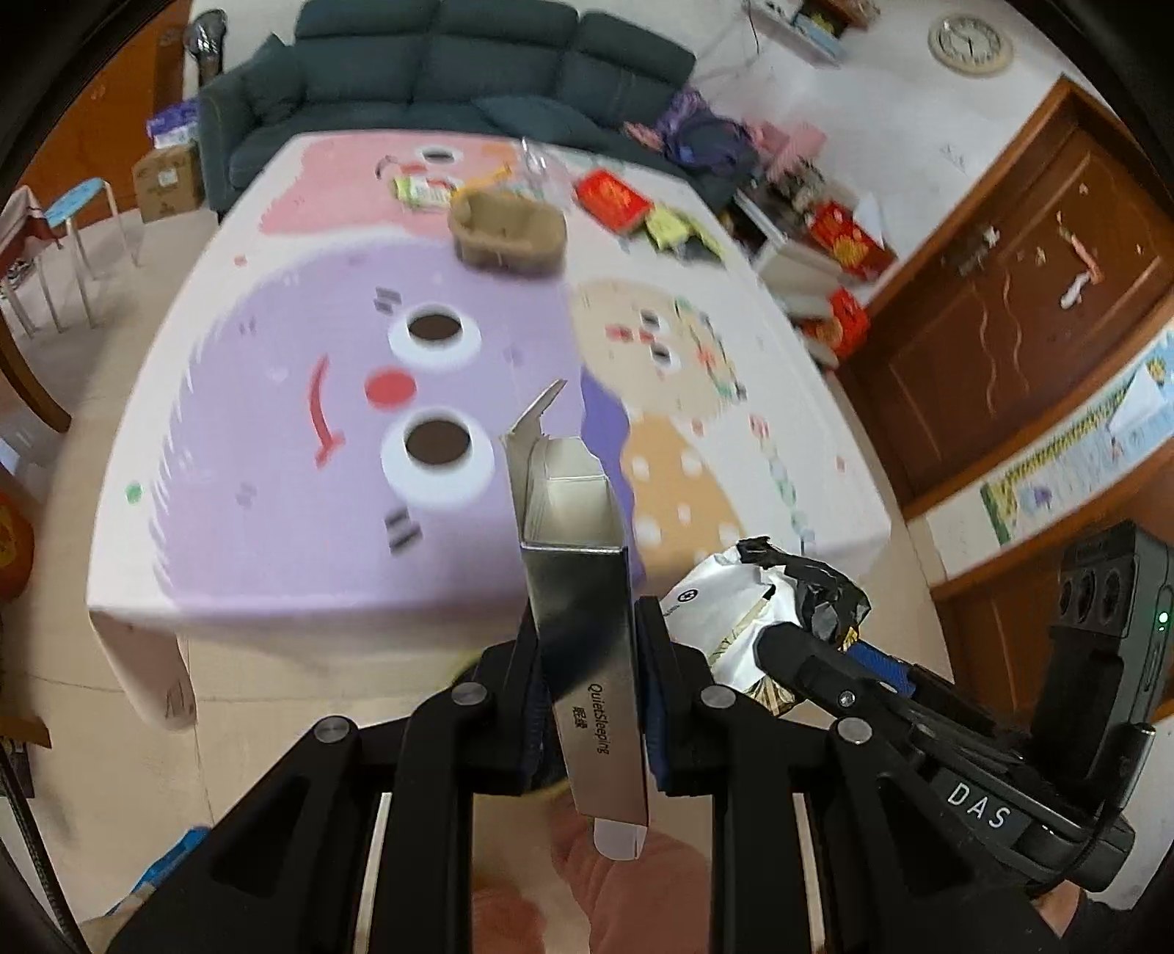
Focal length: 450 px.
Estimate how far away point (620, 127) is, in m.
1.48
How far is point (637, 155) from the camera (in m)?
1.35
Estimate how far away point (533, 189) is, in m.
0.45
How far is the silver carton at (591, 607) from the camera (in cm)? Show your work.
True span ≈ 1.9 cm
Edges: (531, 617), (632, 601)
Span in the image = √((632 − 531)² + (617 − 601)²) = 102 px
Depth = focal length × true span / span in the image = 450 × 1.9 / 102 = 8.4 cm
